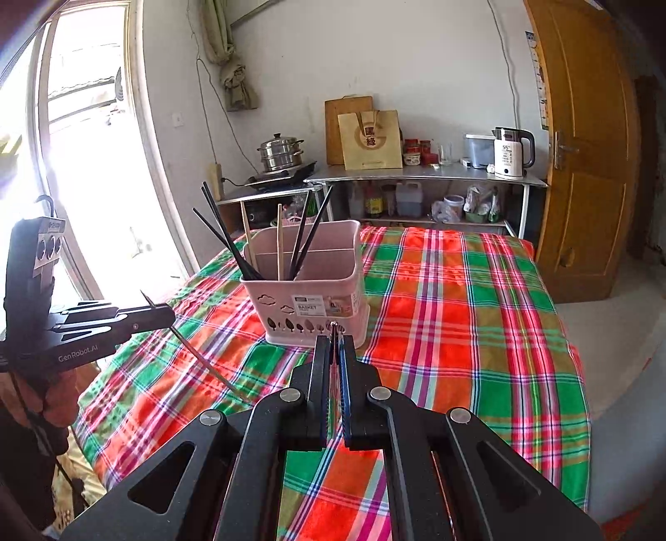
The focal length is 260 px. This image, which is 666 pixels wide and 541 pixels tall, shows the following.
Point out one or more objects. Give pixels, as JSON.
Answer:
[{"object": "chopstick", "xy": [206, 363]}, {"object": "window", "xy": [83, 145]}]

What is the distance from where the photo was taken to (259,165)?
5.654 feet

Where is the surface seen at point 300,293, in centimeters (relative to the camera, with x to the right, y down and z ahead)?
(-3.5, 1.6, 29.6)

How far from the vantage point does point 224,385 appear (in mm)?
304

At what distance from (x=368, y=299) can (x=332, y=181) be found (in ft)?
3.268

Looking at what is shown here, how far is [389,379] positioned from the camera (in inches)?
10.89

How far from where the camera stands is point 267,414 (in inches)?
2.58

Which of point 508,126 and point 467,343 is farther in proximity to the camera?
point 508,126

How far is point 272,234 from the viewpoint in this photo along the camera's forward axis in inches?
14.42

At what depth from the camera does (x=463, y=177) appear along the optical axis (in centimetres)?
94.9

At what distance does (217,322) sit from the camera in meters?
0.415

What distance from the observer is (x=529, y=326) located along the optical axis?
0.281 meters

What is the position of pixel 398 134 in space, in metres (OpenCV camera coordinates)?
(0.343, -0.736, 1.122)

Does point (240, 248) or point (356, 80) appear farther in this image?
point (356, 80)

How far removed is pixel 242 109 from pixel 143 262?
254.9cm

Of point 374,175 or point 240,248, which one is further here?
point 374,175

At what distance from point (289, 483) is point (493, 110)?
1754 millimetres

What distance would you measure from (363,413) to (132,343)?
1.734 feet
